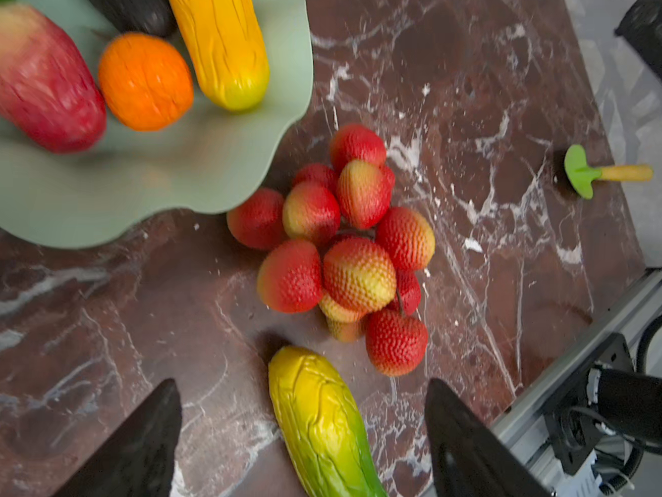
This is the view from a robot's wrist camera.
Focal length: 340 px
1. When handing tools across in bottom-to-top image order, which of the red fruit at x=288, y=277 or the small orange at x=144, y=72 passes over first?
the red fruit
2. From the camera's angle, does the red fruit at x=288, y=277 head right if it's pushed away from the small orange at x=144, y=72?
yes
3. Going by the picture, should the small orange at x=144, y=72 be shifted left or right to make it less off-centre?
right
